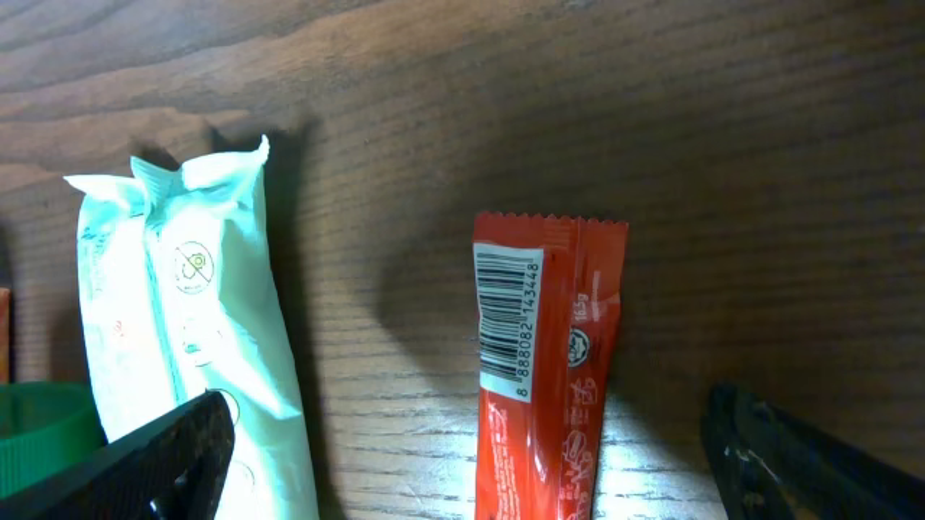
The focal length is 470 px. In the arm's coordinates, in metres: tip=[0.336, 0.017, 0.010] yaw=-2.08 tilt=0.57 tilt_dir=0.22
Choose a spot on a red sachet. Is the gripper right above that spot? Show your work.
Red sachet: at (547, 259)
Going straight down, the gripper lands at: (476, 413)
Error right in the picture ~ 0.015 m
Error up in the picture ~ 0.035 m
Picture right, in the arm's axes = (cos(yaw), sin(yaw)) = (cos(-2.08), sin(-2.08)) = (-0.487, -0.873)
Picture up, in the arm's axes = (-sin(yaw), cos(yaw)) = (0.873, -0.487)
Move = error right * picture right + error up * picture up = 0.015 * (-0.487, -0.873) + 0.035 * (0.873, -0.487) = (0.023, -0.030) m
New position = tip + move = (0.336, 0.017) + (0.023, -0.030) = (0.359, -0.013) m
Length of the move = sqrt(0.023**2 + (-0.030)**2) = 0.038 m
Lined up (within 0.02 m)? 0.038 >= 0.02, so no
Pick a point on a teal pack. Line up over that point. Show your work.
Teal pack: at (184, 331)
Going straight down, the gripper lands at: (476, 413)
Error right in the picture ~ -0.073 m
Error up in the picture ~ 0.015 m
Picture right, in the arm's axes = (cos(yaw), sin(yaw)) = (cos(-2.08), sin(-2.08)) = (-0.487, -0.873)
Picture up, in the arm's axes = (-sin(yaw), cos(yaw)) = (0.873, -0.487)
Move = error right * picture right + error up * picture up = -0.073 * (-0.487, -0.873) + 0.015 * (0.873, -0.487) = (0.049, 0.056) m
New position = tip + move = (0.336, 0.017) + (0.049, 0.056) = (0.385, 0.073) m
Length of the move = sqrt(0.049**2 + 0.056**2) = 0.074 m
Lined up before the move (within 0.02 m)? 0.074 >= 0.02, so no
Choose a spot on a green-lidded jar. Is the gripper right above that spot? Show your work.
Green-lidded jar: at (49, 421)
Going straight down, the gripper lands at: (476, 413)
Error right in the picture ~ -0.144 m
Error up in the picture ~ -0.020 m
Picture right, in the arm's axes = (cos(yaw), sin(yaw)) = (cos(-2.08), sin(-2.08)) = (-0.487, -0.873)
Picture up, in the arm's axes = (-sin(yaw), cos(yaw)) = (0.873, -0.487)
Move = error right * picture right + error up * picture up = -0.144 * (-0.487, -0.873) + (-0.020) * (0.873, -0.487) = (0.053, 0.135) m
New position = tip + move = (0.336, 0.017) + (0.053, 0.135) = (0.389, 0.152) m
Length of the move = sqrt(0.053**2 + 0.135**2) = 0.145 m
Lined up (within 0.02 m)? 0.145 >= 0.02, so no
